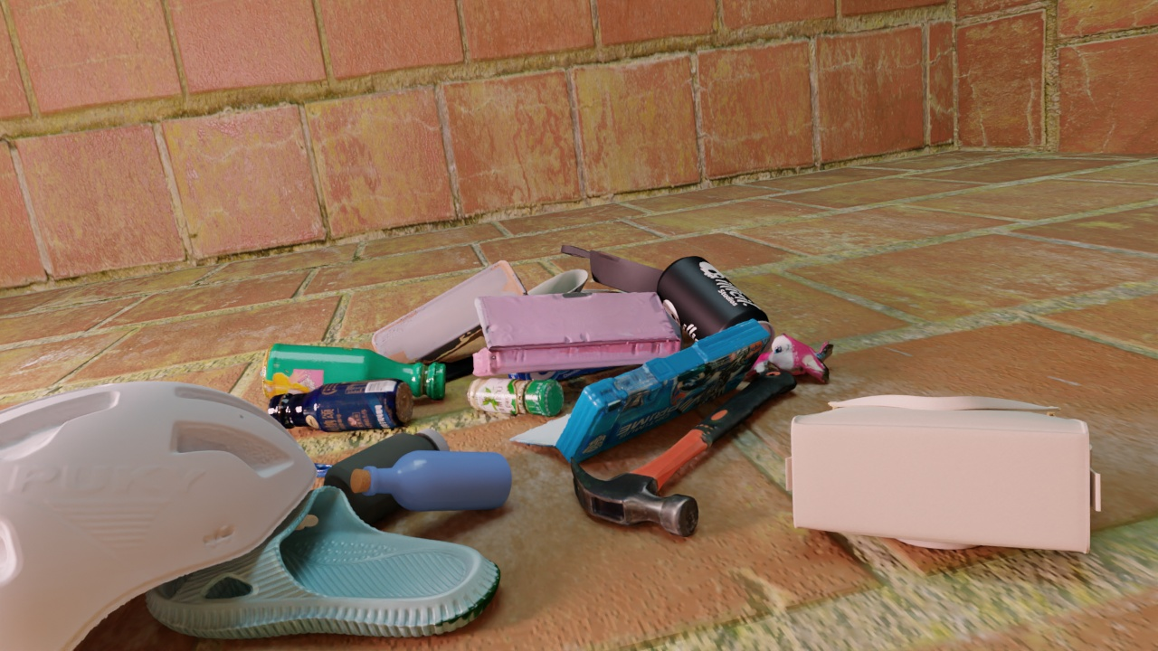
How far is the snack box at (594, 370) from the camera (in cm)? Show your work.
Opposite edges: (511, 378), (679, 324)
True size ≈ 22.4 cm
Apparent size = √((679 - 511)² + (378 - 324)²) = 176 px
Focal length ≈ 830 px
Distance = focal length × true size / apparent size = 830 × 22.4 / 176 = 105.6 cm
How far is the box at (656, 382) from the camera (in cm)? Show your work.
Opposite edges: (517, 441), (767, 324)
True size ≈ 28.2 cm
Apparent size = √((767 - 517)² + (441 - 324)²) = 276 px
Distance = focal length × true size / apparent size = 830 × 28.2 / 276 = 84.8 cm
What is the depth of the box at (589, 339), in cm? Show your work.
Opposite edges: (483, 336), (680, 330)
True size ≈ 22.9 cm
Apparent size = √((680 - 483)² + (336 - 330)²) = 197 px
Distance = focal length × true size / apparent size = 830 × 22.9 / 197 = 96.5 cm
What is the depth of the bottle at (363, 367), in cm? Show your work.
Opposite edges: (262, 370), (444, 372)
True size ≈ 21.9 cm
Apparent size = √((444 - 262)² + (372 - 370)²) = 182 px
Distance = focal length × true size / apparent size = 830 × 21.9 / 182 = 99.9 cm
